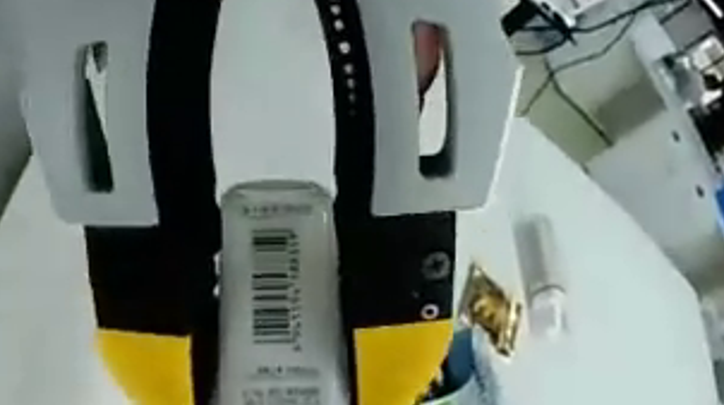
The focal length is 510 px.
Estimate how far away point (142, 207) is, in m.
0.088
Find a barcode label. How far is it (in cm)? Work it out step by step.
Location: (276, 245)
Opposite edges: (275, 228), (275, 343)
Span in pixels = 343 − 228 = 115 px
Physical span ≈ 2.7 cm
Distance from the camera = focal length × physical span ÷ span in pixels = 510 × 2.7 ÷ 115 = 12.0 cm
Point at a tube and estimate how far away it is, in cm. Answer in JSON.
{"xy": [281, 401], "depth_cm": 10.8}
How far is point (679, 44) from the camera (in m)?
3.299
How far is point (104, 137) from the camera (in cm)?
8.8
